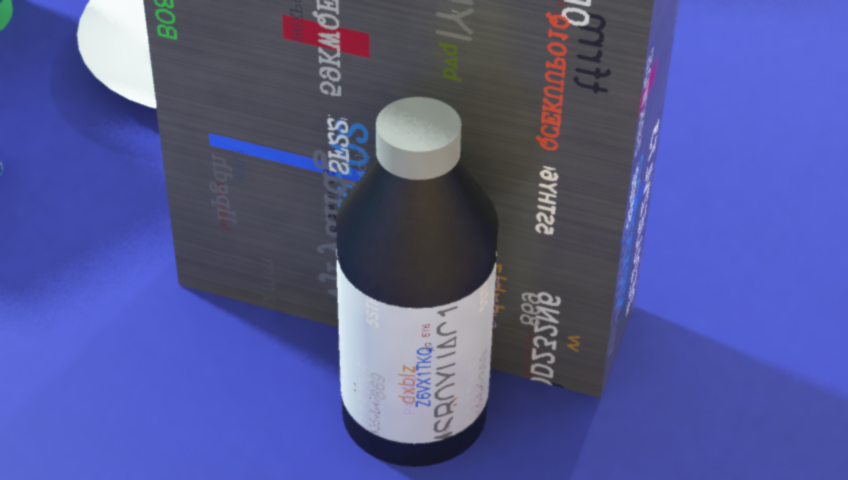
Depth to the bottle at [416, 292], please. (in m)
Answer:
Around 0.597 m.
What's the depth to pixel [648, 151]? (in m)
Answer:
Around 0.642 m.
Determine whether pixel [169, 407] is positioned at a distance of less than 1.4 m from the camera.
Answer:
Yep.
